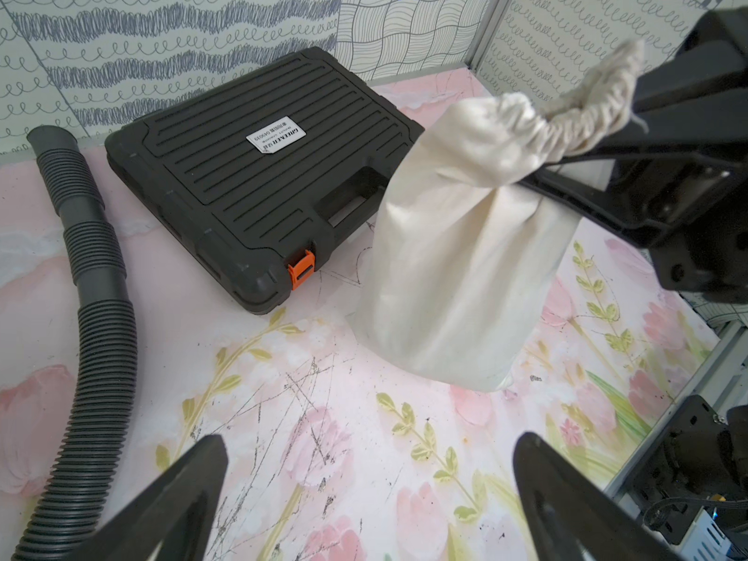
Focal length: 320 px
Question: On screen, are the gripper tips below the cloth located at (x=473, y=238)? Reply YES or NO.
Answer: YES

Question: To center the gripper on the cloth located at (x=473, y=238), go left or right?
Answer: right

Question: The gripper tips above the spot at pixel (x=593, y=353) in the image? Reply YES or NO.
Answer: NO

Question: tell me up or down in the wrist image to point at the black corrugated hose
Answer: down

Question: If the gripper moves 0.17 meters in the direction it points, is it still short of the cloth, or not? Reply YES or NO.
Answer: NO

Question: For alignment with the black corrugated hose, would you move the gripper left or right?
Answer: left

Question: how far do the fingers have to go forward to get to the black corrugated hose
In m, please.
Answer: 0.087

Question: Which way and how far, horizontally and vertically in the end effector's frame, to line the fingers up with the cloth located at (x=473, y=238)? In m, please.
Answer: right: 0.056, up: 0.027

